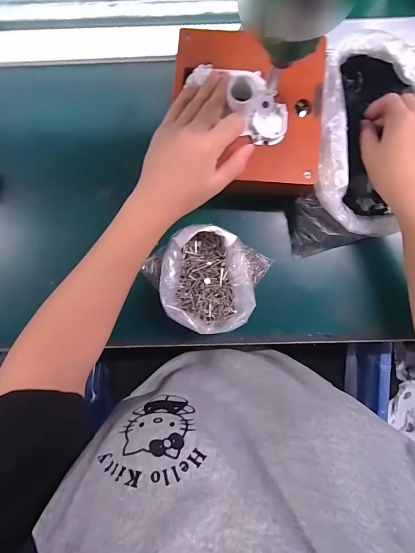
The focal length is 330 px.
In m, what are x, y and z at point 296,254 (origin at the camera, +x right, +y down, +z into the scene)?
(0.107, -0.027, 0.391)

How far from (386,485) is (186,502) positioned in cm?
13.9

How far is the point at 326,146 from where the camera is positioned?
340 mm

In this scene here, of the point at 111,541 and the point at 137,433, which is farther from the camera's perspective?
the point at 137,433

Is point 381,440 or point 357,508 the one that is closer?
point 357,508

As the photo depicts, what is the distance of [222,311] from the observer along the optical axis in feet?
1.176

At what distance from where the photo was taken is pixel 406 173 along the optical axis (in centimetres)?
31.6

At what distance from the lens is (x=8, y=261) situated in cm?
42.4

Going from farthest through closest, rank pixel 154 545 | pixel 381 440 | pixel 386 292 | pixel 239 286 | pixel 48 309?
1. pixel 386 292
2. pixel 239 286
3. pixel 48 309
4. pixel 381 440
5. pixel 154 545

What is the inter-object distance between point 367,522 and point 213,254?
0.839ft

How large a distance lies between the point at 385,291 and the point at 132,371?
43.8 centimetres

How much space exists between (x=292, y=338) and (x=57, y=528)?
0.290m

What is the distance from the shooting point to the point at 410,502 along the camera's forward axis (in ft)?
0.695

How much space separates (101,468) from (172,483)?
0.058 metres

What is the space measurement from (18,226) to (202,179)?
0.272m

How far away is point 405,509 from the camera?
20.8 cm

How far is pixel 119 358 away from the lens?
0.616 metres

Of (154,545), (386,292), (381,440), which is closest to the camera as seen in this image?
(154,545)

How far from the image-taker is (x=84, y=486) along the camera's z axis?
241mm

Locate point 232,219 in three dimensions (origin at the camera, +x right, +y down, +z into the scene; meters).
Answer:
(0.031, -0.069, 0.401)

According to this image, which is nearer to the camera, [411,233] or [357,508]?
[357,508]

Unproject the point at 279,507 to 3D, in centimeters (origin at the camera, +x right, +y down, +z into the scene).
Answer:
(5.1, 16.2, 22.8)

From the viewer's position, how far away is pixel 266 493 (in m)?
0.236
